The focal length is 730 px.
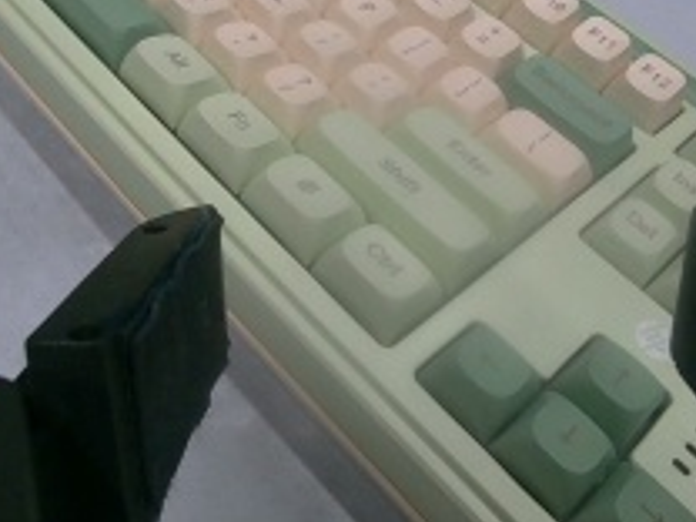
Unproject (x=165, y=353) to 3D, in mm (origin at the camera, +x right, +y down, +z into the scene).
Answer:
(-19, 10, 78)

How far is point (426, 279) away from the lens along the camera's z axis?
14.7cm

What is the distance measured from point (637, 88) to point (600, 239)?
0.052m

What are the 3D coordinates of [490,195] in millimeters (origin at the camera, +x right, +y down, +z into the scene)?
(32, -15, 161)

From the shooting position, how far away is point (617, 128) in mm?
180

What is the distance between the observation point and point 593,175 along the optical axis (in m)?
0.177

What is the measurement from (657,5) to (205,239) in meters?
0.279

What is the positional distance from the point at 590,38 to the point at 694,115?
3.7cm

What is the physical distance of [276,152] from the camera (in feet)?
0.529

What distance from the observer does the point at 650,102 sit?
0.618 ft

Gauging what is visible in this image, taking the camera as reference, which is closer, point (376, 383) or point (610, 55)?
point (376, 383)

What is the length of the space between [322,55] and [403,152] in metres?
0.036

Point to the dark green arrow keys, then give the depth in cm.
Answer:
(557,426), 13.1 cm

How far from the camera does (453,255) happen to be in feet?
0.494

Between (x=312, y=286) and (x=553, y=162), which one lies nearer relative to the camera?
(x=312, y=286)

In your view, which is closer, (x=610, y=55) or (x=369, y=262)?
(x=369, y=262)

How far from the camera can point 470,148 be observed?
0.170m

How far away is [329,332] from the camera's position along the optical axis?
143mm
